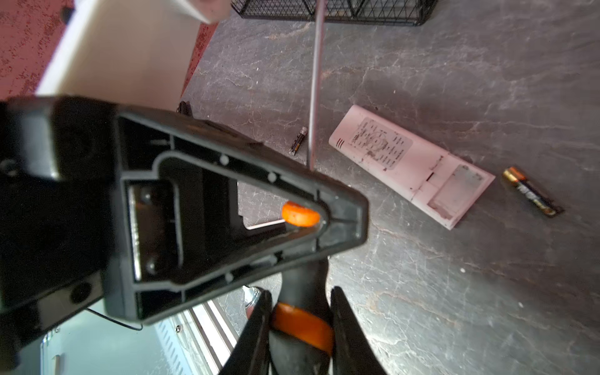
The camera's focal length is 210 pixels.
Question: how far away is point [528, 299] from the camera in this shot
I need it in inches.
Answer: It's about 6.3 inches away.

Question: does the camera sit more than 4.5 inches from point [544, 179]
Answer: yep

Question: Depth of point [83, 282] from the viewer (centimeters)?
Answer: I'd estimate 6.7 centimeters.

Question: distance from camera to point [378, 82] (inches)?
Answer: Looks like 10.5 inches.

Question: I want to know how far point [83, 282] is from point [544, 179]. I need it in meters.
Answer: They're about 0.289 meters apart.

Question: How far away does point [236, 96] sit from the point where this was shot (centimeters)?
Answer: Estimated at 41.9 centimeters.

